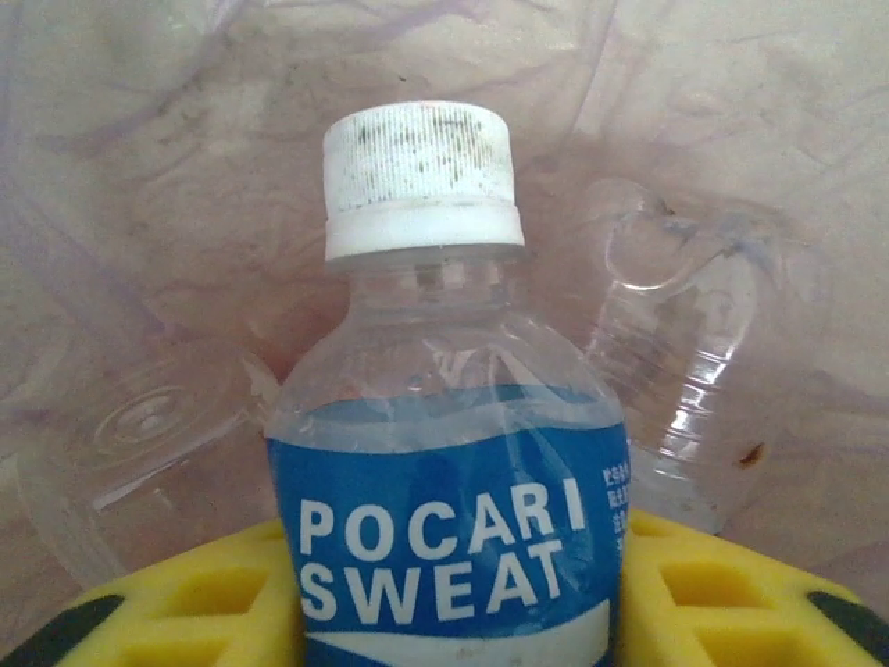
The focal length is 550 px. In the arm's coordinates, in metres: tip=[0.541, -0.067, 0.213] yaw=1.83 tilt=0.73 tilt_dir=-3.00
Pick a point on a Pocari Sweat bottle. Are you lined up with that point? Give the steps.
Pocari Sweat bottle: at (449, 441)
Spot straight below the gripper: (458, 539)
Gap right in the image ≈ -0.005 m
Gap up in the image ≈ 0.013 m
Image right, in the arm's axes = (cos(yaw), sin(yaw)) = (cos(1.83), sin(1.83)) = (-0.256, 0.967)
Image up, in the arm's axes = (-sin(yaw), cos(yaw)) = (-0.967, -0.256)
Move = gap right * image right + gap up * image up = -0.005 * (-0.256, 0.967) + 0.013 * (-0.967, -0.256) = (-0.011, -0.008) m
Goal = tip + move = (0.541, -0.067) + (-0.011, -0.008) = (0.530, -0.075) m
Distance to move = sqrt((-0.011)^2 + (-0.008)^2) = 0.014 m
Lined up (within 0.02 m)? 0.014 < 0.02, so yes
